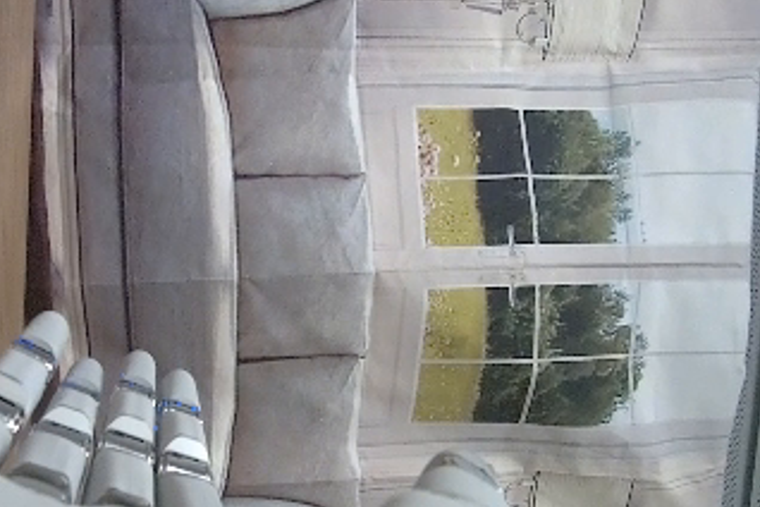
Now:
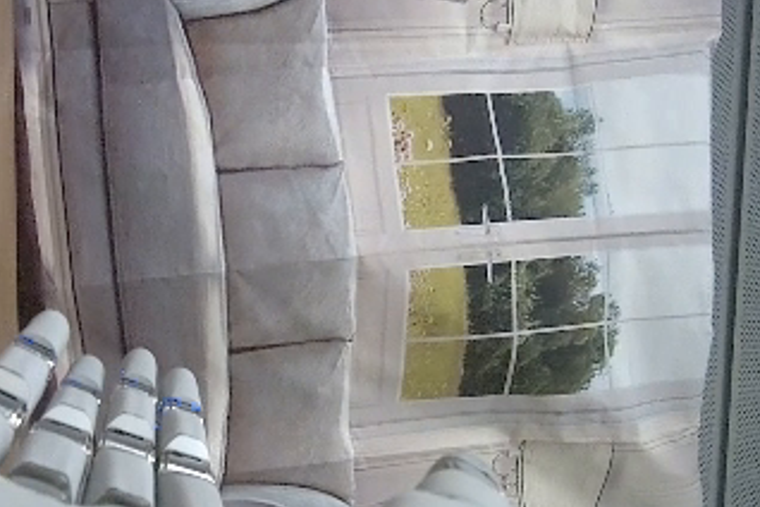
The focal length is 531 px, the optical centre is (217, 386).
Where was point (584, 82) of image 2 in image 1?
[622, 103]
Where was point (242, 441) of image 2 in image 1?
[246, 453]
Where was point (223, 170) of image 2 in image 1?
[240, 176]
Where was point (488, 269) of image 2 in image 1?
[510, 292]
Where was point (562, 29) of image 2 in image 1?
[603, 47]
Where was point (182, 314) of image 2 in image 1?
[191, 320]
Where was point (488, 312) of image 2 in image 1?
[508, 336]
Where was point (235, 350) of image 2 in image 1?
[243, 360]
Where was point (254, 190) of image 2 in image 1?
[271, 197]
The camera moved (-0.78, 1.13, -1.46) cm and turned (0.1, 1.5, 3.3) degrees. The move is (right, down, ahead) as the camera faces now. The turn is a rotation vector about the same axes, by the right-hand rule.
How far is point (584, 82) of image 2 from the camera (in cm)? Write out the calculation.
In image 1: (622, 103)
Lens distortion: small, but non-square pixels can throw off triangulation
Depth by eye ≈ 64.7 cm
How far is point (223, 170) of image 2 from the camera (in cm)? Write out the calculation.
In image 1: (240, 176)
Lens distortion: small, but non-square pixels can throw off triangulation
Depth by eye ≈ 59.1 cm
